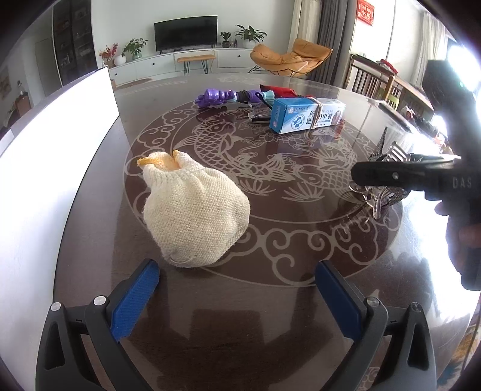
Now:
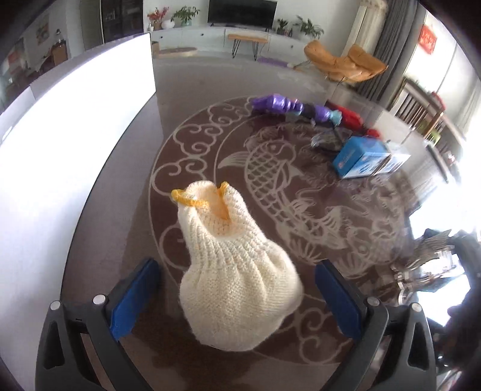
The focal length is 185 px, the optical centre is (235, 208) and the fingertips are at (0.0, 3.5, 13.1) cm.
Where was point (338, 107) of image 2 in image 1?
[271, 88]
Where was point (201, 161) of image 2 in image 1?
[160, 149]
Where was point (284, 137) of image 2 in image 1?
[225, 120]
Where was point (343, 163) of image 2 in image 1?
[276, 121]
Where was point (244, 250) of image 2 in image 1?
[186, 170]
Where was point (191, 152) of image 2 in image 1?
[152, 145]
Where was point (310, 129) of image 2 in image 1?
[249, 110]
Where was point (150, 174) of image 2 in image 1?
[122, 167]
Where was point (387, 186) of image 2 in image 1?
[330, 135]
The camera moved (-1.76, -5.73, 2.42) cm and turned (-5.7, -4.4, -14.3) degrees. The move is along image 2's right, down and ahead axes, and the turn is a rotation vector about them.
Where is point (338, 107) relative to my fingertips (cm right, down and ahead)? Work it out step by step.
Same point in image 1: (271, 88)
Lens distortion: significant, but it mostly cancels in the depth
With the camera's turn undone = (271, 88) rotated by (5.7, 4.4, 14.3) degrees = (323, 73)
Disparity in y = 73 - 107 = -34 px
Pixels from centre = 73 - 208 = -135 px
Depth = (focal length * move down - pixels from centre * move ahead) / disparity = (185 * (-5.73) - (-135) * 2.42) / (-34) = (-1060.05 - (-326.7)) / (-34) = -733.35 / (-34) = 21.6 cm
Right of the camera ≈ 15.5 cm
Down from the camera ≈ -15.2 cm
From the fingertips = (right, down, depth) - fingertips = (15.5, -15.2, 21.6) - (0.0, 3.5, 13.1) = (15.5, -18.7, 8.5) cm
Between the fingers? no
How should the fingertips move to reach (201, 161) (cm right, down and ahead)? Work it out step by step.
Same point in image 1: (160, 149)
Lens distortion: too large to triangulate
Depth ≈ 15.1 cm
Right of the camera ≈ -2.9 cm
Down from the camera ≈ -4.0 cm
From the fingertips = (right, down, depth) - fingertips = (-2.9, -4.0, 15.1) - (0.0, 3.5, 13.1) = (-2.9, -7.5, 2.0) cm
Between the fingers? no
